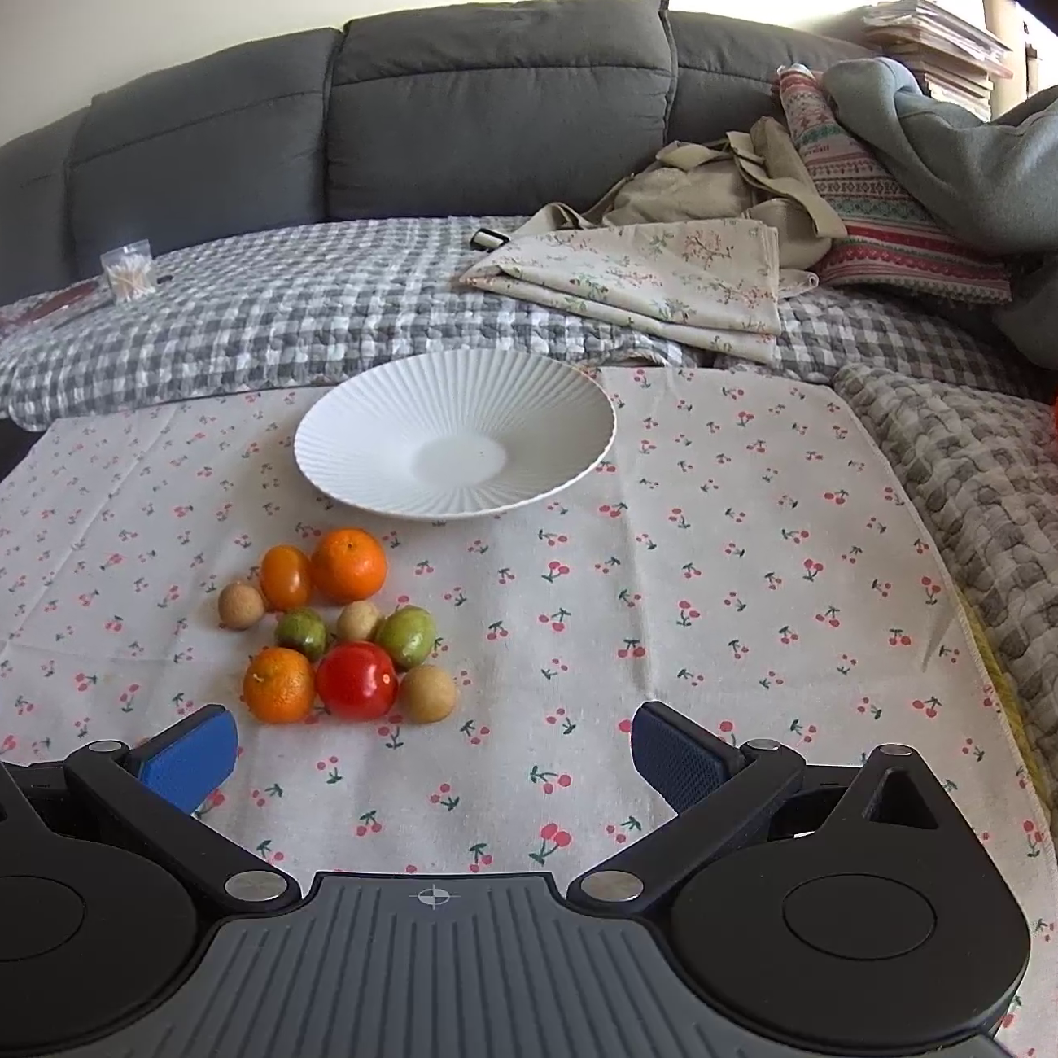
> Which vertical direction in the frame gets the white ribbed plate at 352,406 over to the red tomato at 357,679?
down
> In which direction, left or right, would the white ribbed plate at 352,406 need to slide to be horizontally centred in this wrist-camera image?
right
> Does the red tomato at 357,679 measure wider than 30 mm? Return a boolean.
true
> Look at the white ribbed plate at 352,406. Is the red tomato at 357,679 farther from the camera than that, or closer?
closer
> Does the red tomato at 357,679 have to shift right or left so it's in the horizontal middle of the photo?
right
